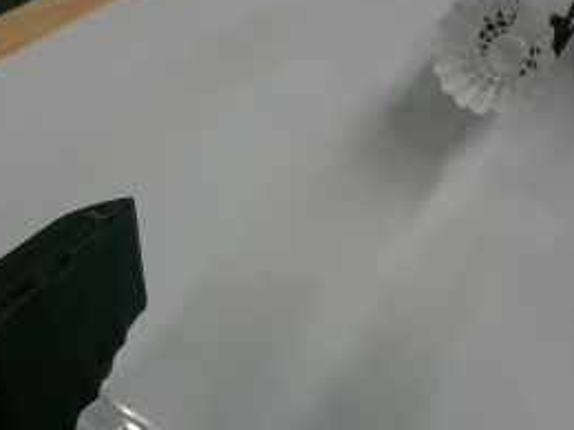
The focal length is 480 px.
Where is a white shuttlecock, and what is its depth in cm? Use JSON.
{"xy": [493, 54], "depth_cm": 30.1}
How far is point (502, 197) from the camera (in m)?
0.327
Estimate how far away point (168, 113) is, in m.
0.357
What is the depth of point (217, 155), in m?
0.334
